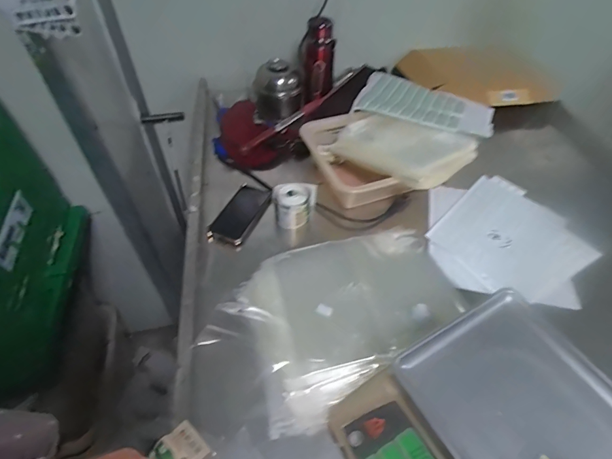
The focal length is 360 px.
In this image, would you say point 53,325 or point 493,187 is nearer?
point 53,325

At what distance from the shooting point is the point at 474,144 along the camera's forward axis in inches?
31.00

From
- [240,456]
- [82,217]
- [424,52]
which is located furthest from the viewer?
[424,52]

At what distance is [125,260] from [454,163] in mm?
1045

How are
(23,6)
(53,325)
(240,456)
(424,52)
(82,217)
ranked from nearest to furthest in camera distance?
(240,456)
(23,6)
(53,325)
(82,217)
(424,52)

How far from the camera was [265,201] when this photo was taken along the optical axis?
33.76 inches

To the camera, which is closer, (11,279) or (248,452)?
(248,452)

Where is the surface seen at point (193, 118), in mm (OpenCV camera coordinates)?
(-377, -373, 1236)

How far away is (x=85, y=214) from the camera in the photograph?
2.985ft

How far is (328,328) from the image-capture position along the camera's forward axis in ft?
2.08

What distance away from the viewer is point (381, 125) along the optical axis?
0.89 m

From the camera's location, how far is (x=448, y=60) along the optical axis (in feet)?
4.00

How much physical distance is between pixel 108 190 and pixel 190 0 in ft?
1.91

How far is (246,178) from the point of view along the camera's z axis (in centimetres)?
97.5

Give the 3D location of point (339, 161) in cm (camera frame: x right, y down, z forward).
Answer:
(8.3, -17.2, 91.7)

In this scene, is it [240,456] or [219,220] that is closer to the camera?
[240,456]

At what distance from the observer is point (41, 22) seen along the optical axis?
0.62 meters

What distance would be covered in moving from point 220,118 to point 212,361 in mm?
690

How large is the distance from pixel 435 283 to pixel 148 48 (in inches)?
37.45

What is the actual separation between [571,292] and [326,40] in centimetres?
81.2

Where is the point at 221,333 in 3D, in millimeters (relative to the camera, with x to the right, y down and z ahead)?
(-142, 175, 617)

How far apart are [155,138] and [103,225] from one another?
1.099 ft

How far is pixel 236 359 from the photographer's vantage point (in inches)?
23.47
